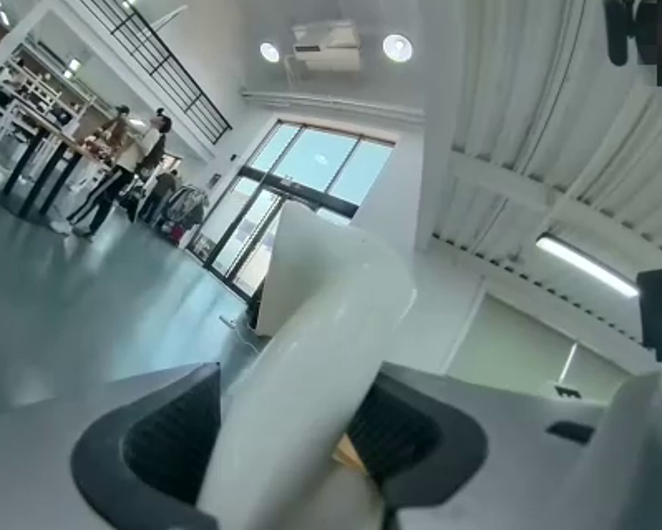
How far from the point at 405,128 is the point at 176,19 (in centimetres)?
633.7

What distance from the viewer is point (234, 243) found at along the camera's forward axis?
5602mm

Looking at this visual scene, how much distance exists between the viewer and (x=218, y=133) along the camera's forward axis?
6.31 m

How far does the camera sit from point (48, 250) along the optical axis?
47.55 inches

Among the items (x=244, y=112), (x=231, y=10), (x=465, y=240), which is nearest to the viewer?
(x=465, y=240)

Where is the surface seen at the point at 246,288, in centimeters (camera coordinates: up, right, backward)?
(-52.9, -180.8, -520.7)

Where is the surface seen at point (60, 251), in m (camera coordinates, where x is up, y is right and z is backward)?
(0.050, -2.194, -1.336)

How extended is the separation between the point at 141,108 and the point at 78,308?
243.49 inches

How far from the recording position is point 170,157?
6.68 m

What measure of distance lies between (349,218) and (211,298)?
3.06 metres

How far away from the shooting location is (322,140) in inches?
234.53

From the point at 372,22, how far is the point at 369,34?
0.890ft

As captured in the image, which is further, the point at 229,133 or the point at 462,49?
the point at 229,133

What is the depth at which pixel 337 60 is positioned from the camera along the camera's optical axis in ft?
15.26

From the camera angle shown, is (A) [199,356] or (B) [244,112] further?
(B) [244,112]

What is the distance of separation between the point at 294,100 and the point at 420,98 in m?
3.23

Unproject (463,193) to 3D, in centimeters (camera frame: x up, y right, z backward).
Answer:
(78.3, 154.8, -274.5)

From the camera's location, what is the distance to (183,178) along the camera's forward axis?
6.33m

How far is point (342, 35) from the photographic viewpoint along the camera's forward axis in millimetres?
3987

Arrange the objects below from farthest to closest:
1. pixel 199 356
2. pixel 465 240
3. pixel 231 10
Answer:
pixel 231 10 > pixel 465 240 > pixel 199 356

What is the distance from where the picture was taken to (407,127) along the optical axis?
507.5 centimetres

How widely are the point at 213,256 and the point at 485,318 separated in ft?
18.52

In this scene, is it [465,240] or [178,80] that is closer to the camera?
[465,240]
